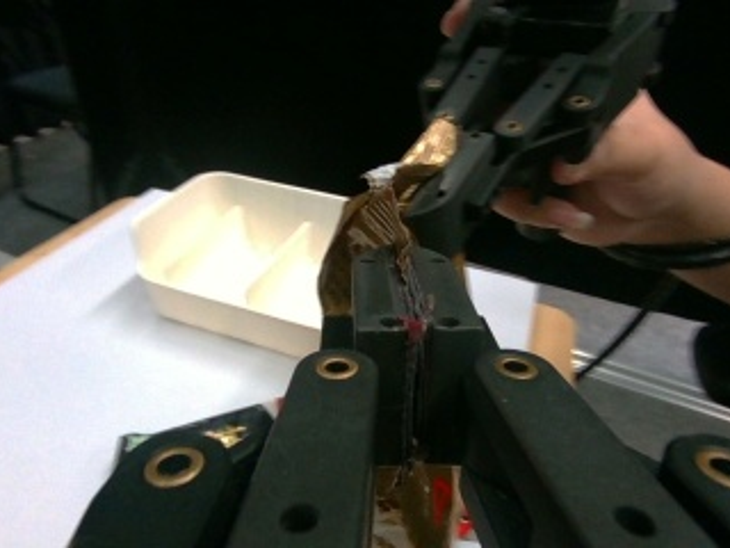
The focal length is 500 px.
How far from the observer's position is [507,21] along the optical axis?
7.68 inches

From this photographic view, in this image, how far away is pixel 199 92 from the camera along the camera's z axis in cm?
130.6

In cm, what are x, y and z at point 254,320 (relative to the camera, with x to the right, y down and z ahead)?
(-9.2, 3.9, 40.7)

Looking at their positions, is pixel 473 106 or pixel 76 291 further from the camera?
pixel 76 291

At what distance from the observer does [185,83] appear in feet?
4.29

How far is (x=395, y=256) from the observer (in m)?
0.12

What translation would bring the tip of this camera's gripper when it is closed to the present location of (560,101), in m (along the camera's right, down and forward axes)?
(0.061, -0.067, 0.058)

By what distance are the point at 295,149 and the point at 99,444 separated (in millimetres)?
1031

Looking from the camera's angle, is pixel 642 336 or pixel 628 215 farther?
pixel 642 336

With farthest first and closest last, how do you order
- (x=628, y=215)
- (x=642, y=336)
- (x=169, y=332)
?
(x=642, y=336), (x=169, y=332), (x=628, y=215)

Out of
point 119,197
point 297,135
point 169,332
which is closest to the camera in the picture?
point 169,332

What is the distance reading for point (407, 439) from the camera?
8.5 cm

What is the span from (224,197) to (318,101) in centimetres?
75.8

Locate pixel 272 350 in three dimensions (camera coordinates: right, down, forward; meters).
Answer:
(-0.082, 0.067, 0.434)

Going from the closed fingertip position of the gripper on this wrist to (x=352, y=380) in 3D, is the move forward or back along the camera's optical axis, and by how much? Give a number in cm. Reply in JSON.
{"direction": "back", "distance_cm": 4.2}

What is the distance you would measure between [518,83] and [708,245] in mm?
161

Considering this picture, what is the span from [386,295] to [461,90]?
4.77 inches

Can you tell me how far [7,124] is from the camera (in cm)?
213.2

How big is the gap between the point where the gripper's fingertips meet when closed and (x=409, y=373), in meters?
0.03

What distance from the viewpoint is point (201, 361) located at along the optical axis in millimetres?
418

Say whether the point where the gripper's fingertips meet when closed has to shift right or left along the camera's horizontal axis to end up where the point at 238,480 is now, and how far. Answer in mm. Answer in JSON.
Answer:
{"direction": "left", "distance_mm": 22}

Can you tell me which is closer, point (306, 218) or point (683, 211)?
point (683, 211)

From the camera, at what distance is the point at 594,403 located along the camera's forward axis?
48.38 inches

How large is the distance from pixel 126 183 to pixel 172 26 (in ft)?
1.74

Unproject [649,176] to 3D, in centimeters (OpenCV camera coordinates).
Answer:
(13.0, -4.4, 23.0)

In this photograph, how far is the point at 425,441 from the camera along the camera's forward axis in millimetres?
85

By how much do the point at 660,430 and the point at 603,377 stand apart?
17.2cm
